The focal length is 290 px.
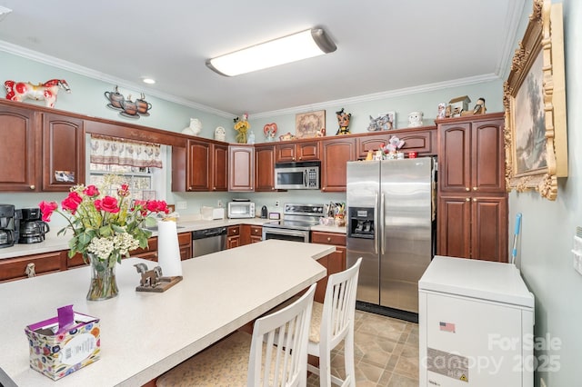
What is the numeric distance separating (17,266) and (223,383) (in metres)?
2.24

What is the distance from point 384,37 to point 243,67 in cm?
136

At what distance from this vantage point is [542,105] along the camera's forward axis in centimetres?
133

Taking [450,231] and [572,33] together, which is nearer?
[572,33]

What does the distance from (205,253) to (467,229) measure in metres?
3.11

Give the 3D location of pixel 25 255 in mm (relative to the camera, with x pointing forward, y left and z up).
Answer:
(2369, 2145, -502)

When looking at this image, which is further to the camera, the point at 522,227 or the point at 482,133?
the point at 482,133

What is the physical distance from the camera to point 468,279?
5.78ft

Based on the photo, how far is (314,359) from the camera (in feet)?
6.97

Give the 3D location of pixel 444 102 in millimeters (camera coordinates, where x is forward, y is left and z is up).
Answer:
(3582, -1868, 1114)

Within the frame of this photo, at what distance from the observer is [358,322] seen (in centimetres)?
312

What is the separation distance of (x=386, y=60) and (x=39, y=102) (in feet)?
11.3

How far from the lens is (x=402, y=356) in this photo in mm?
2477

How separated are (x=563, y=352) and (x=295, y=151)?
358 cm

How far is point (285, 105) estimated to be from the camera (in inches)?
179

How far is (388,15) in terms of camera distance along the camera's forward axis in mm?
2201

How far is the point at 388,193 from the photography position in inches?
130

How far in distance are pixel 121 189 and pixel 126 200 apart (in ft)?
0.27

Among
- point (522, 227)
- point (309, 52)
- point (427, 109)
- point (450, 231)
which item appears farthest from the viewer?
point (427, 109)

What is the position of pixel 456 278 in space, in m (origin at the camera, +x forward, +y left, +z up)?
(1.77, -1.00, -0.51)

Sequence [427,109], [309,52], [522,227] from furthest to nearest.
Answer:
[427,109] > [309,52] > [522,227]

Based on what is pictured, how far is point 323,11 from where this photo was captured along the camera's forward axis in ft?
7.06

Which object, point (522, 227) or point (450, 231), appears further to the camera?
point (450, 231)
